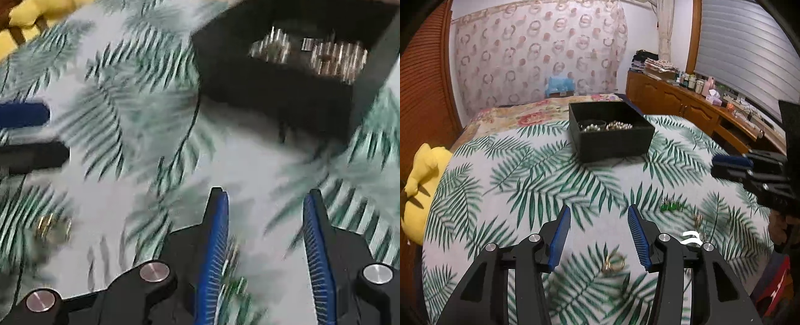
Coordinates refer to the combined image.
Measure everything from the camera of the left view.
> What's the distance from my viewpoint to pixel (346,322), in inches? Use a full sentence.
The depth of pixel (346,322) is 2.7 inches.
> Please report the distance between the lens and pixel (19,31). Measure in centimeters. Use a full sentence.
The estimated depth of pixel (19,31) from the camera is 68.5 centimeters.
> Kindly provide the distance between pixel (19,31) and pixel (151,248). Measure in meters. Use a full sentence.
The distance of pixel (19,31) from pixel (151,248) is about 0.660 meters.
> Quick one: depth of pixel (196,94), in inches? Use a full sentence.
Pixel (196,94) sits 12.3 inches from the camera.
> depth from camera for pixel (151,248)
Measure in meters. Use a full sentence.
In this image, the depth of pixel (151,248) is roughly 0.219 meters.
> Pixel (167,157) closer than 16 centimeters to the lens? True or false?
false
